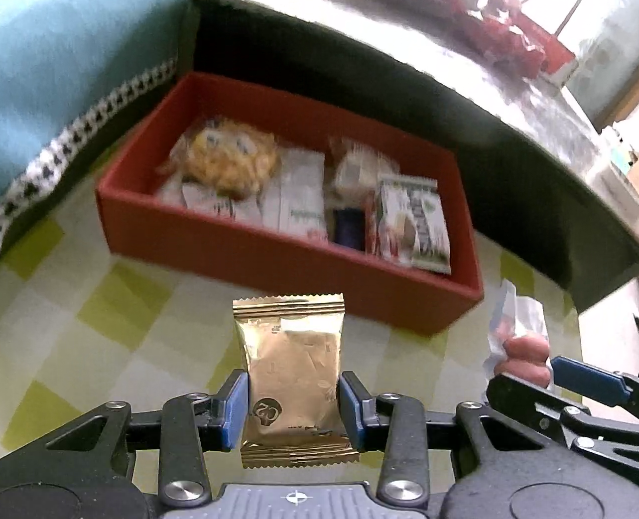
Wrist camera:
The z-distance from the camera to the gold foil snack packet at (292, 356) is 15 cm.
The camera's distance to the red box at (207, 247) comes out to 24 cm.
The sausage pack at (518, 336) lies at a distance from the gold foil snack packet at (292, 356) of about 12 cm.
